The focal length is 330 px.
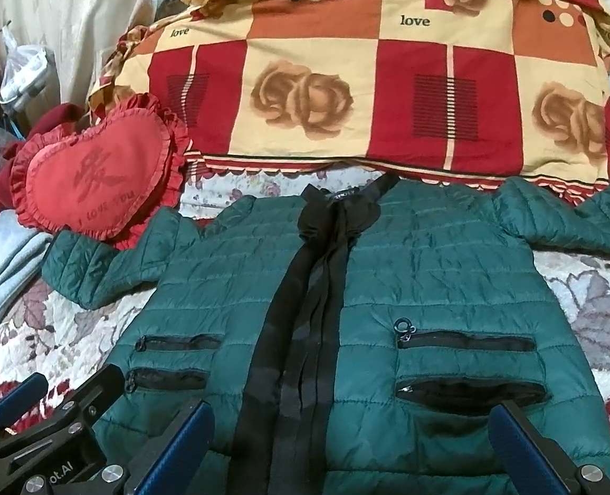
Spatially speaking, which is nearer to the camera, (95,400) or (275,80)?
(95,400)

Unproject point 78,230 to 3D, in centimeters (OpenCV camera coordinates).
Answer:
(-47.7, -6.1, 56.7)

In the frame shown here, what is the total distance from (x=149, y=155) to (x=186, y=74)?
199mm

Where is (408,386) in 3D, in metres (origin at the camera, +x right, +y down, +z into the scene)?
(0.070, 0.095, 0.201)

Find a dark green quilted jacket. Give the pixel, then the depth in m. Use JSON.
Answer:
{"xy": [438, 273], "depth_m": 0.287}

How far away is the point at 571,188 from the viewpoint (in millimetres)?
430

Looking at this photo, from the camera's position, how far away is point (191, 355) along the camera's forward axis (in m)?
0.277

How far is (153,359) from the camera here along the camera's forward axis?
28.8 cm

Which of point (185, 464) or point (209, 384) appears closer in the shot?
point (185, 464)

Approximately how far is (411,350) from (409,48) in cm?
55.7

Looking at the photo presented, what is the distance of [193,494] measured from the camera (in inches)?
6.71

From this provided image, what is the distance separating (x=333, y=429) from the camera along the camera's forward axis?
0.188 meters

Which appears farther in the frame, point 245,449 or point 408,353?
point 408,353

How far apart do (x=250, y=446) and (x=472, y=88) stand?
0.633 meters

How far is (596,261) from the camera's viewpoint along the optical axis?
0.294 meters

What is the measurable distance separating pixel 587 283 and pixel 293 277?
1.073 feet

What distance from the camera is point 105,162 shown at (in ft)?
1.964

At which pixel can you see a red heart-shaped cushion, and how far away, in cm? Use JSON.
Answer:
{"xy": [95, 184], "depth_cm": 58.1}

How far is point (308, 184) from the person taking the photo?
0.576m
